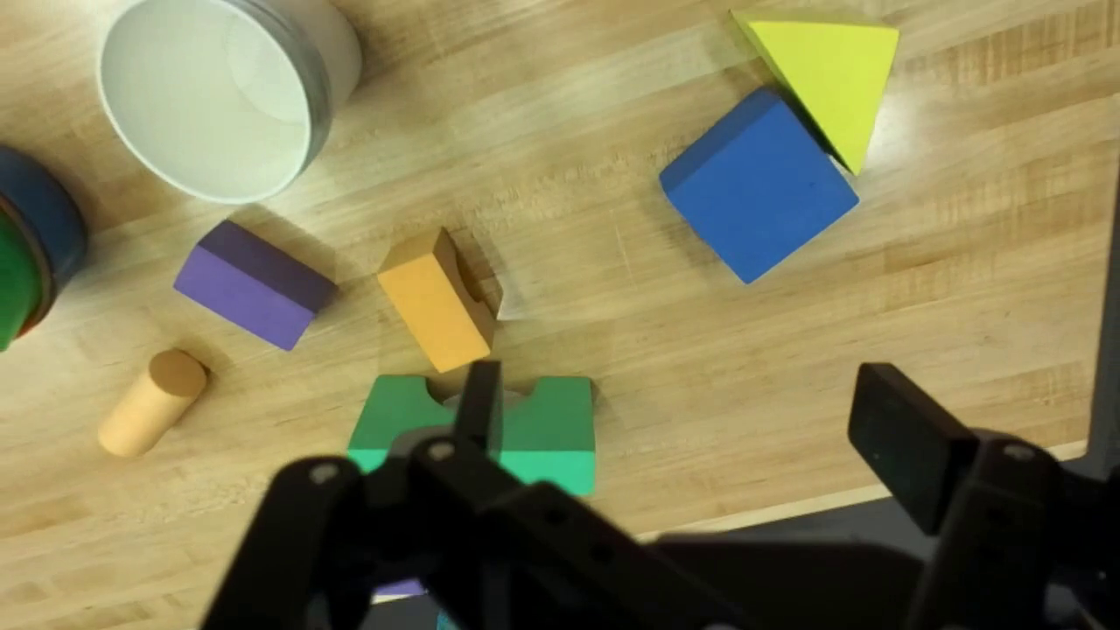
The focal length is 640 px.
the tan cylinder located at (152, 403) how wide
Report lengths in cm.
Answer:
3.7 centimetres
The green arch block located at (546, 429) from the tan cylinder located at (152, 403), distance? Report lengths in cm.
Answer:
26.2 centimetres
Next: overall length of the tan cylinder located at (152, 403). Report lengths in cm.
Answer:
8.6 centimetres
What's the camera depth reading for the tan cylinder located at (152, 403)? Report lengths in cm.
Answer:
42.5 centimetres
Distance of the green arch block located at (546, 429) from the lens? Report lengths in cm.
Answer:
40.8 centimetres
